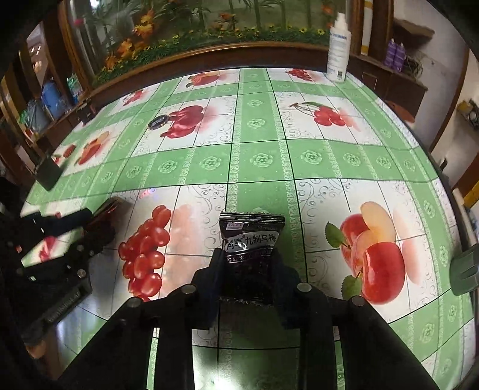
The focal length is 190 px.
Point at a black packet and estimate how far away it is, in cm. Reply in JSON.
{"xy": [250, 236], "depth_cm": 11.6}
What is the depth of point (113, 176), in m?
0.193
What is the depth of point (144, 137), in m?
0.230
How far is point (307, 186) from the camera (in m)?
0.158
